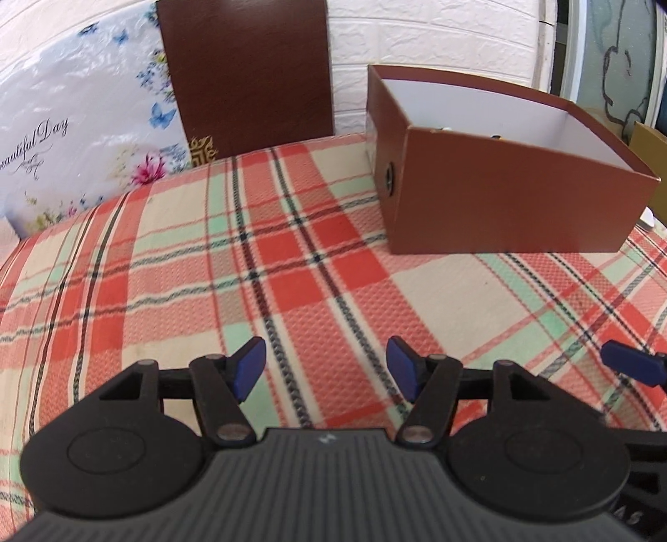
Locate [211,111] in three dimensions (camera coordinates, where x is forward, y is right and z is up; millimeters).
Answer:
(343, -144, 204)

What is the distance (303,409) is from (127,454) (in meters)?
0.121

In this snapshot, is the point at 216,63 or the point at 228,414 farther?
the point at 216,63

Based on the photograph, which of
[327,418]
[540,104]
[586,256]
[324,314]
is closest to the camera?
[327,418]

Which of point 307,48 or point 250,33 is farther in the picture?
point 307,48

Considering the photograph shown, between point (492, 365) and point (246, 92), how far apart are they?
1.284ft

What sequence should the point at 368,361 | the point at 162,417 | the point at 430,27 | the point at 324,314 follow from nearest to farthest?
the point at 162,417 → the point at 368,361 → the point at 324,314 → the point at 430,27

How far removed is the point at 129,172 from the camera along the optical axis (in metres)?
0.350

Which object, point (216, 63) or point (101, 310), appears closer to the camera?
point (101, 310)

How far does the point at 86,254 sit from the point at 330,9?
1.402 feet

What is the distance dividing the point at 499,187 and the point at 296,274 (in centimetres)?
15.7

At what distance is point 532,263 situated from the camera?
0.223 m

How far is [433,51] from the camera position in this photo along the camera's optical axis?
1.282 ft

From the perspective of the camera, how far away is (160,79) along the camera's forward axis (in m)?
0.290

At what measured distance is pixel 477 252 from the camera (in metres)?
0.233

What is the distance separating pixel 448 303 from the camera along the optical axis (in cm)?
20.1

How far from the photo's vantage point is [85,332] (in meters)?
0.191

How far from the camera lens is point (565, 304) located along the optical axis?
7.43 inches

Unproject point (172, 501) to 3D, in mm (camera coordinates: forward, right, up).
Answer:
(37, -26, -39)

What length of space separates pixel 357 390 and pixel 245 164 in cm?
28.8

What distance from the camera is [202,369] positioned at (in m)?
0.089

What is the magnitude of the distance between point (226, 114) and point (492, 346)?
15.20 inches

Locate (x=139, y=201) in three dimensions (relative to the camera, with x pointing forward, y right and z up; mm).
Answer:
(315, -217, 80)
